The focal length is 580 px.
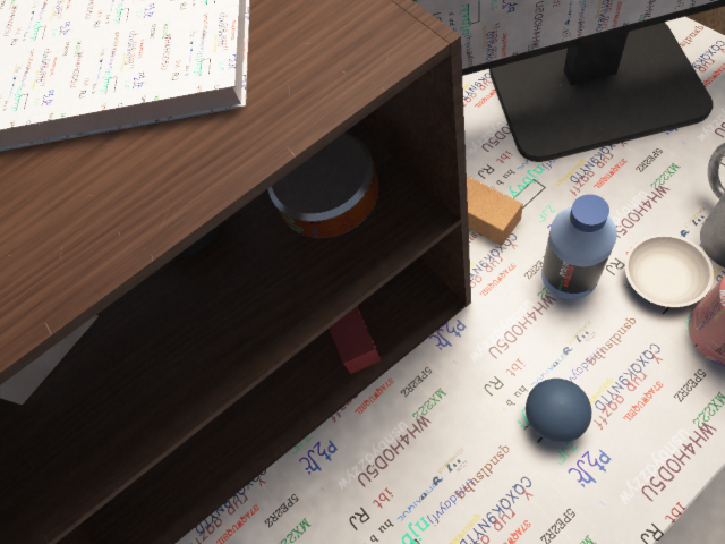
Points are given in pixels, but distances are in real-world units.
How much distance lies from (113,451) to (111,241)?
0.209 m

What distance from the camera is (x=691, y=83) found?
66.0 centimetres

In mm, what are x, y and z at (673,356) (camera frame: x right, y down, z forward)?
(295, 80, 546)

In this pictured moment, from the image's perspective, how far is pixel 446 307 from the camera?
60.1 centimetres

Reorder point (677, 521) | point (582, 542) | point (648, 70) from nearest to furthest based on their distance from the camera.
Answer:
point (582, 542) → point (648, 70) → point (677, 521)

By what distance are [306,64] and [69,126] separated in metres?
0.130

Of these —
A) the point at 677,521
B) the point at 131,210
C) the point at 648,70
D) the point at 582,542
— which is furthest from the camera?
the point at 677,521

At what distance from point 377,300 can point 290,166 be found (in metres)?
0.353

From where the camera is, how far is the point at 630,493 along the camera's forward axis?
0.504 metres

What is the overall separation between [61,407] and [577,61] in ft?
2.045

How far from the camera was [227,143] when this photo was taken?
289 millimetres

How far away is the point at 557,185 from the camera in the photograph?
2.121 ft

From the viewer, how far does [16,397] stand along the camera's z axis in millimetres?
436

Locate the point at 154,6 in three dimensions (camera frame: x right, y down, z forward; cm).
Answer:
(-11.6, -14.8, 32.2)

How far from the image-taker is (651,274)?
57.9 cm

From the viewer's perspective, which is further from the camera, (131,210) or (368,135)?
(368,135)

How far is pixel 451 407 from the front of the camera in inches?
22.19

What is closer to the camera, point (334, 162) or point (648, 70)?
point (334, 162)

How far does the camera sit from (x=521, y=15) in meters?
0.572

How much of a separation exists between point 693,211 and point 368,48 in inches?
18.22

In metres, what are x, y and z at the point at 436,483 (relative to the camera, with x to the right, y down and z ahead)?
(0.069, 0.197, 0.536)

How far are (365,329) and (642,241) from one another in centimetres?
29.2

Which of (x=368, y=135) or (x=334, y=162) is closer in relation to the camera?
(x=334, y=162)
